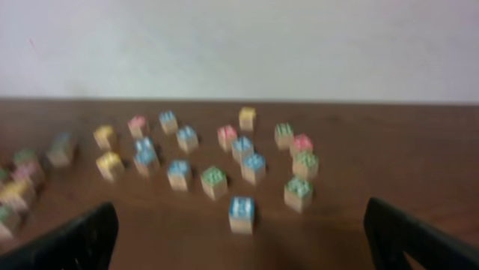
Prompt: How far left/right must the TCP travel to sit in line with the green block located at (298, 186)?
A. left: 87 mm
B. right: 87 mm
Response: B

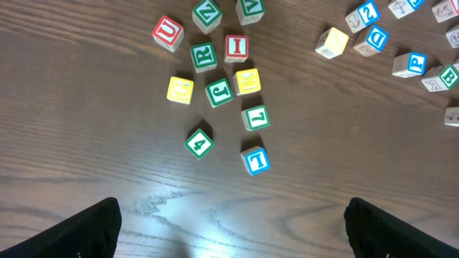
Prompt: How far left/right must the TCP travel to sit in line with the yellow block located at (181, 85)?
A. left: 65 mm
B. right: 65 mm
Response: A

